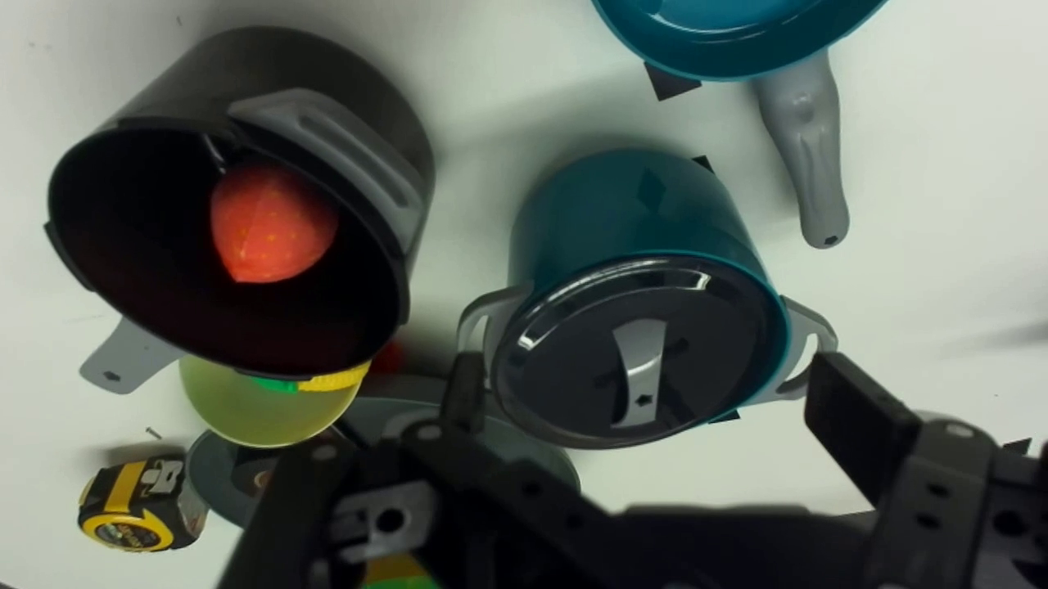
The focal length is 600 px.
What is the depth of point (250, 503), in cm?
41.5
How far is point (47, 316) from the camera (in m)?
0.336
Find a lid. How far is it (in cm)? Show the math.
Position in the image: (645, 348)
Edges: (496, 391), (781, 308)
Span in the image = √((781 - 496)² + (391 - 308)²) = 297 px
Actual span ≈ 11.2 cm
Distance = focal length · actual span / span in the image = 600 · 11.2 / 297 = 22.6 cm
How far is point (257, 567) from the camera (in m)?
0.083
